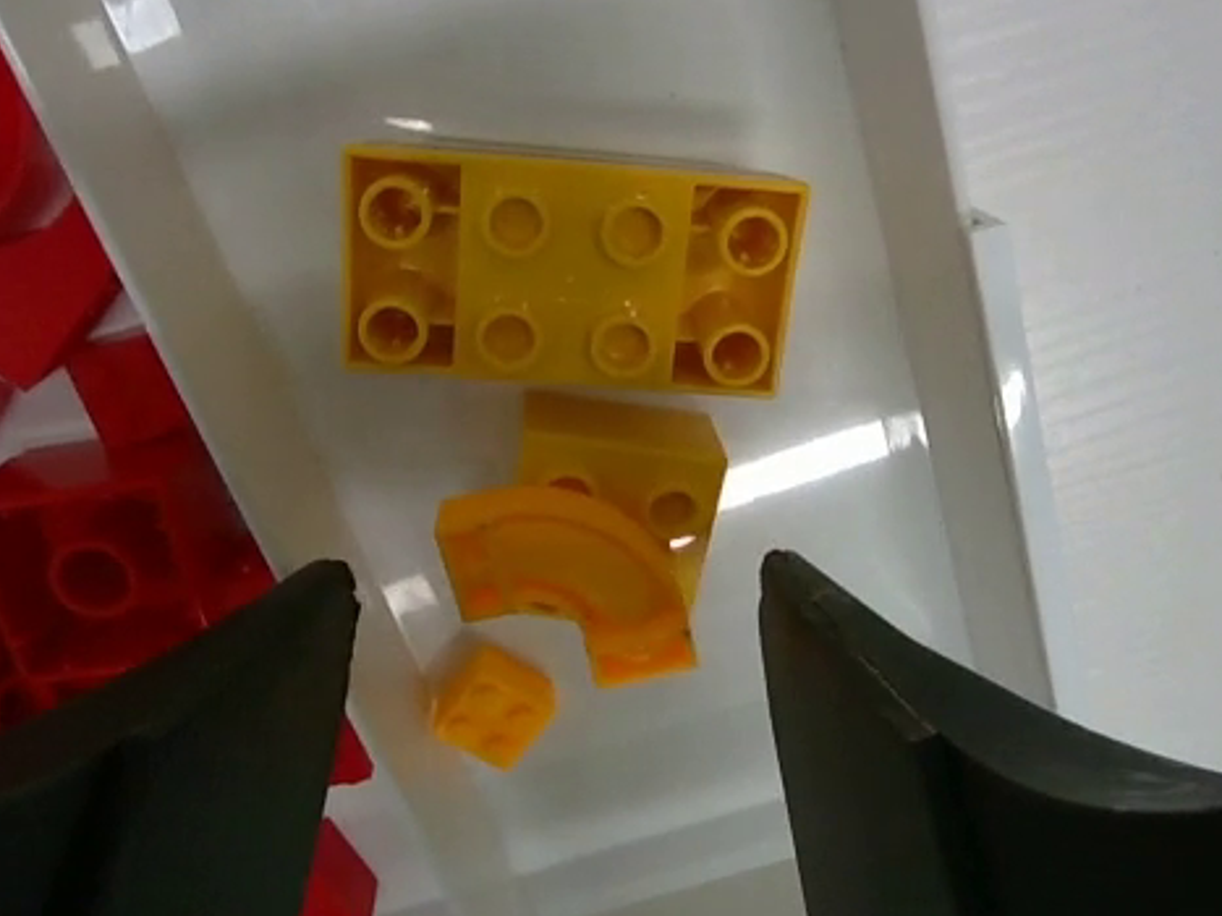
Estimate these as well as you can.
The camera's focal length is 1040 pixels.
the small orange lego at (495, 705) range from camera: 183 millimeters
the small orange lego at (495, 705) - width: 19 millimeters
